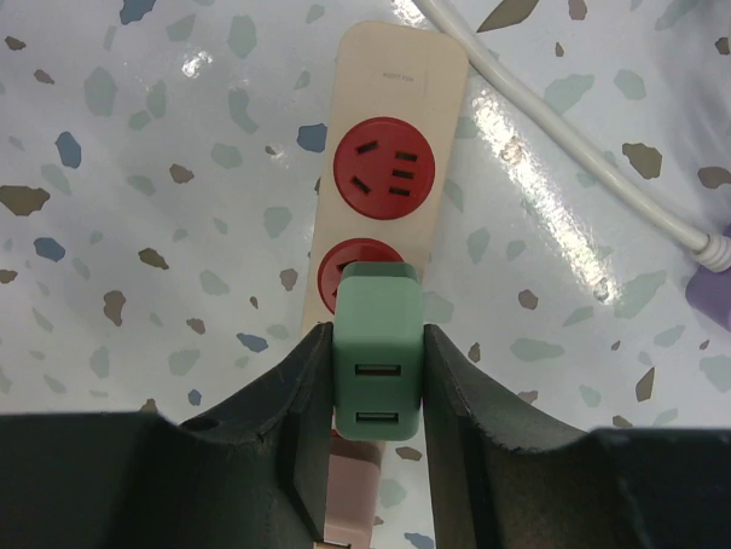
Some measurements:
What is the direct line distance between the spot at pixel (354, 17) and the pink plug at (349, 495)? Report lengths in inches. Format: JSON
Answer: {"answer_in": 7.2}
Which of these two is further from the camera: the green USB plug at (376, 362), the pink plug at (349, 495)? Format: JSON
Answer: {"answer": "pink plug"}
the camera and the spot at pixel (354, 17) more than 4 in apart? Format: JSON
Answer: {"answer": true}
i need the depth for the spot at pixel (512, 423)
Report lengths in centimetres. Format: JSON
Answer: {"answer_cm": 7.3}
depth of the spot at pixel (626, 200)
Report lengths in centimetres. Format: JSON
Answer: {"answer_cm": 18.5}
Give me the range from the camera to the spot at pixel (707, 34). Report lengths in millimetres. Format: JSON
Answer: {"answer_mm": 169}
